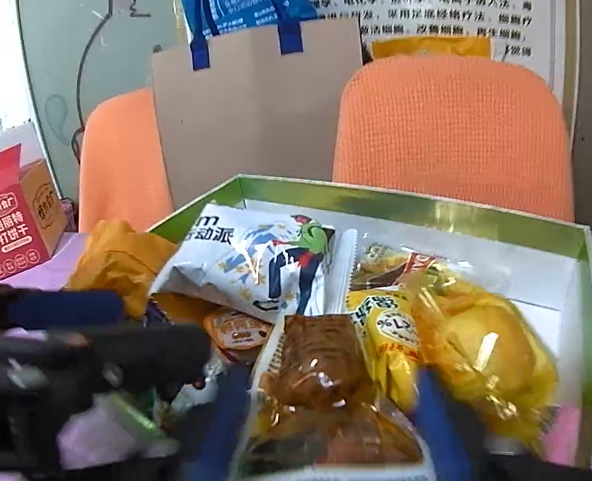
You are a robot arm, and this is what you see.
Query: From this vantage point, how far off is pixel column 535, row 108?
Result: 0.448 m
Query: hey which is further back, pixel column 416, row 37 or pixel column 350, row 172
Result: Pixel column 416, row 37
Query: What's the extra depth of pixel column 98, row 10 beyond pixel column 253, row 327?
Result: 0.786 m
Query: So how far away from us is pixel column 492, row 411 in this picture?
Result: 0.100 m
